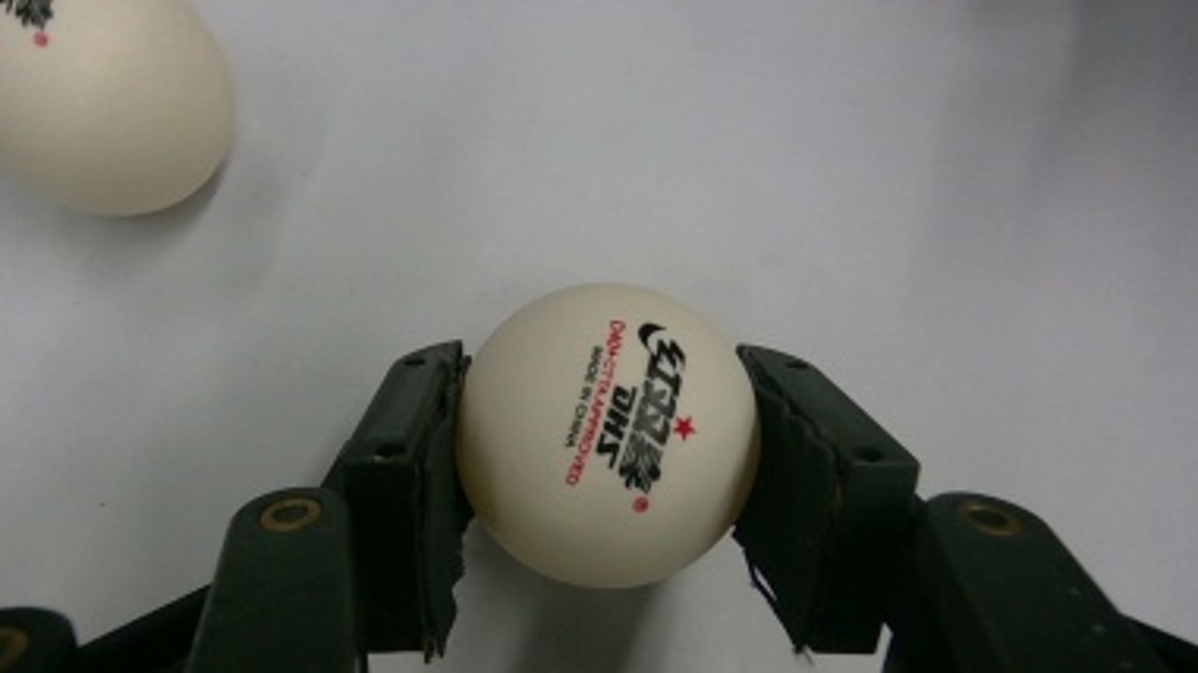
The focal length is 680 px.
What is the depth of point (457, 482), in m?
0.086
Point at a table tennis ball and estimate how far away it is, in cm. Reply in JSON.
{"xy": [605, 426], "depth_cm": 6.4}
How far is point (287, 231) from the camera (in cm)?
12.8
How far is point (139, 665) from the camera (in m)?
0.062
